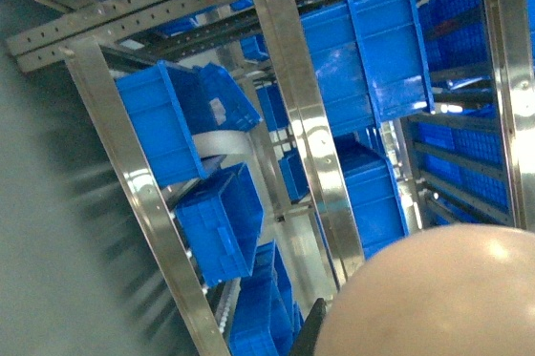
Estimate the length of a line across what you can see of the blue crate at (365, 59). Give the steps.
Real size ≈ 29.9 cm
Edge pixels: (316, 73), (423, 43)
Size in the image = √((423 - 316)² + (73 - 43)²) = 111 px
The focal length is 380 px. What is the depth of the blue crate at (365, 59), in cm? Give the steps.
Depth = focal length · real size / size in the image = 380 · 29.9 / 111 = 102.4 cm
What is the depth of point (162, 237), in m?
1.221
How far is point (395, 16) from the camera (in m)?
1.025
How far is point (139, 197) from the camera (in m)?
1.172
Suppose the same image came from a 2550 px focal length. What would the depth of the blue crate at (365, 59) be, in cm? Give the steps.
Depth = focal length · real size / size in the image = 2550 · 29.9 / 111 = 686.9 cm
